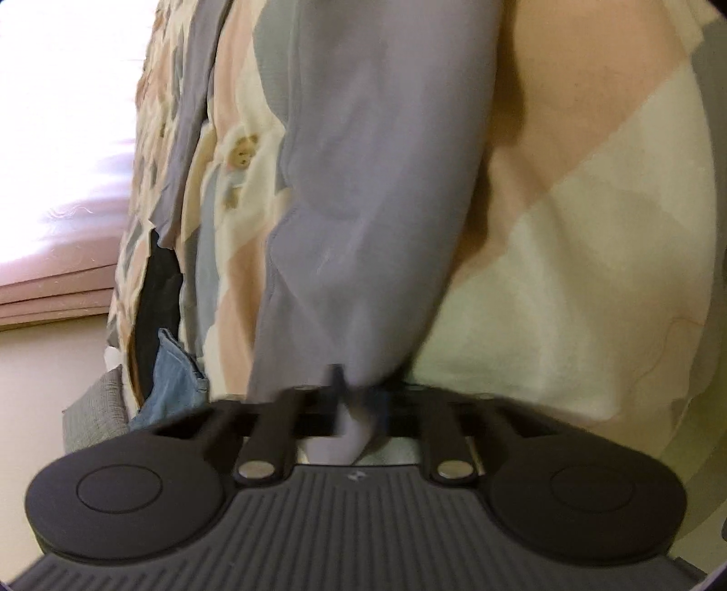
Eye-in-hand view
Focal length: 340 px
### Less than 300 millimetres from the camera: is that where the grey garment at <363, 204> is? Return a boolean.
true

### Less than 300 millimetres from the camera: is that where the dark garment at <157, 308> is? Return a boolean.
false

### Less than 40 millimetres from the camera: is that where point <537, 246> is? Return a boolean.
false

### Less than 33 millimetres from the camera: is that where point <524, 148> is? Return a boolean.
false

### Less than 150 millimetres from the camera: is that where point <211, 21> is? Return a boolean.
false

